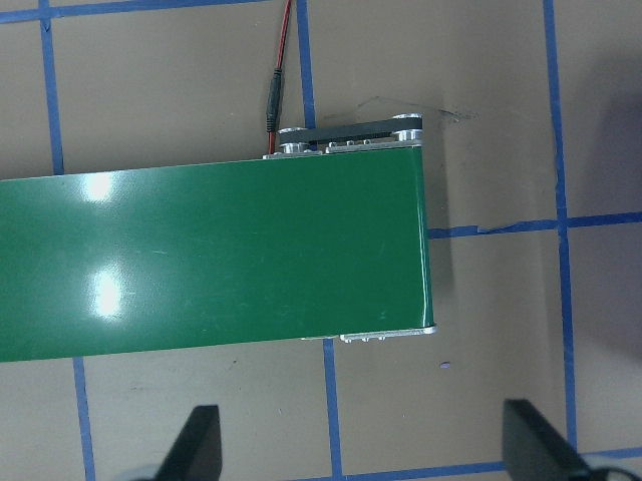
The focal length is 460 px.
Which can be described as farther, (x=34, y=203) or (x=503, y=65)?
(x=503, y=65)

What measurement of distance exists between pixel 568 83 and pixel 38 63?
504 millimetres

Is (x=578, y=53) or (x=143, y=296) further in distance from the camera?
(x=578, y=53)

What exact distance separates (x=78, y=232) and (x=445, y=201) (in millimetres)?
327

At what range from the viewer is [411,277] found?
38.5 centimetres

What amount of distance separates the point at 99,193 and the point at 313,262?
18.3cm

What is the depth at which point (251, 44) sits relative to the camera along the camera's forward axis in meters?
0.437

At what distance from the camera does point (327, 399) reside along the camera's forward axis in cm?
45.7

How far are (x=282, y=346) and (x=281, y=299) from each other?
0.089 meters

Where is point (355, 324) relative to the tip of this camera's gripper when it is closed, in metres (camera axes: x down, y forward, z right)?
(0.012, 0.226, 0.013)

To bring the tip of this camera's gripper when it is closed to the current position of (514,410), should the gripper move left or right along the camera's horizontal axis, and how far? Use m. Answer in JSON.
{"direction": "right", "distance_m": 0.045}

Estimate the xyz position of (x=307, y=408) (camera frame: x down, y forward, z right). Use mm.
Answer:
(169, 458, -19)

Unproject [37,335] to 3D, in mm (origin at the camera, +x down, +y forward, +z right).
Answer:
(81, 380, -238)

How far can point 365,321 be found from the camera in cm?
38.6

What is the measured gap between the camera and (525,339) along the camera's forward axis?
459 millimetres

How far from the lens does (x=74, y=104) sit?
0.437 metres

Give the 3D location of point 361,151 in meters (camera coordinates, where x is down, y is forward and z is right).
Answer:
(-0.070, 0.378, 0.028)

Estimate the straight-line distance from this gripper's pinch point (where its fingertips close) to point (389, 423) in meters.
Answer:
0.329

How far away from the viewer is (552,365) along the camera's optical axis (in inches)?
18.14

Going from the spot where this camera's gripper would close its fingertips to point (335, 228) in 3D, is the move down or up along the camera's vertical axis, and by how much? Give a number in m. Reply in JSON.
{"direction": "up", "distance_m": 0.067}

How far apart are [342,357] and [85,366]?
0.250 meters

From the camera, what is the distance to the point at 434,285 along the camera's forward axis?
0.453 m

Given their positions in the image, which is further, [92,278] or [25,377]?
[25,377]

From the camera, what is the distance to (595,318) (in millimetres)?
459

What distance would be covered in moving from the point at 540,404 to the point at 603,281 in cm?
13.8
